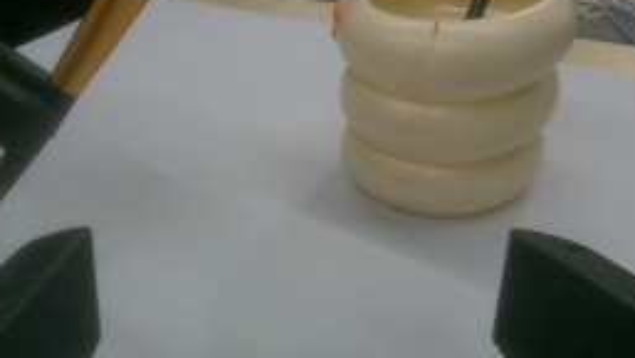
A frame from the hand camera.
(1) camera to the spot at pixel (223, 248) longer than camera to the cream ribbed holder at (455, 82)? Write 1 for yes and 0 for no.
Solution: 1
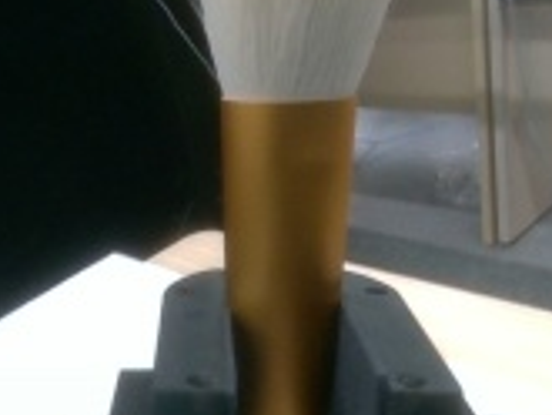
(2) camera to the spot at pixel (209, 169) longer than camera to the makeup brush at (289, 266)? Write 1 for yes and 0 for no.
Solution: 1
